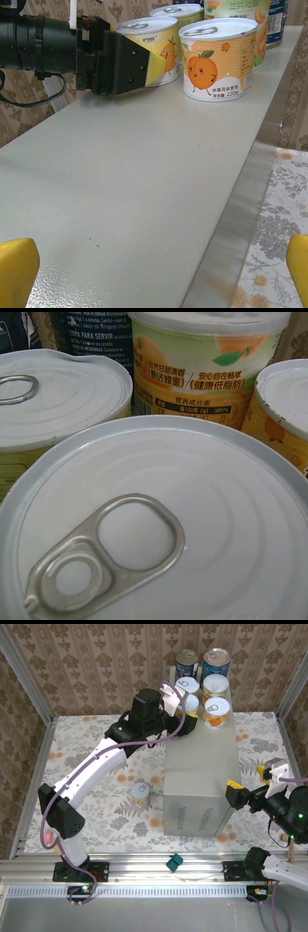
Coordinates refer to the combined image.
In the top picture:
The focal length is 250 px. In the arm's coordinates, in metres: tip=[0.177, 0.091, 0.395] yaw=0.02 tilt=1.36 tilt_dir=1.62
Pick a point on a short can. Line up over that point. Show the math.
Short can: pixel (145, 27)
Where the gripper would land: (172, 291)
Offset right in the image ≈ -0.009 m
Offset up in the image ≈ 0.247 m
Image right, in the arm's axes = (cos(yaw), sin(yaw)) = (cos(0.02), sin(0.02)) = (1.000, 0.020)
Image up, in the arm's axes = (-sin(yaw), cos(yaw)) = (-0.020, 1.000)
Move = offset right * image right + offset up * image up = -0.009 * (1.000, 0.020) + 0.247 * (-0.020, 1.000) = (-0.014, 0.247) m
Target = tip + move = (0.177, 0.091) + (-0.014, 0.247) = (0.163, 0.338) m
Distance to move = sqrt((-0.014)^2 + 0.247^2) = 0.247 m
Already lined up (within 0.02 m)? 0.247 >= 0.02, so no
